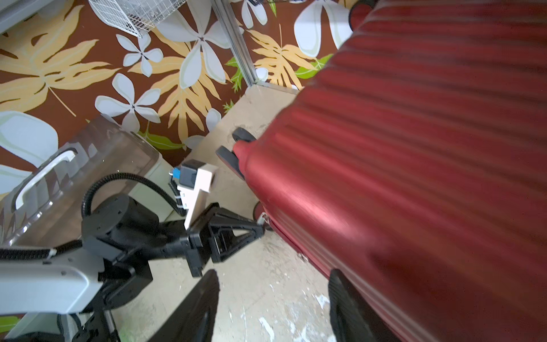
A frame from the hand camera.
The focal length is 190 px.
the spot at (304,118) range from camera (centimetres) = 19.7
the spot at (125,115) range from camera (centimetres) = 51.2
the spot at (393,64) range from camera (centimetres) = 19.1
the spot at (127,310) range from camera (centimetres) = 42.0
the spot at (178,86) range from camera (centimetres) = 58.5
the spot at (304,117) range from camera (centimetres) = 19.7
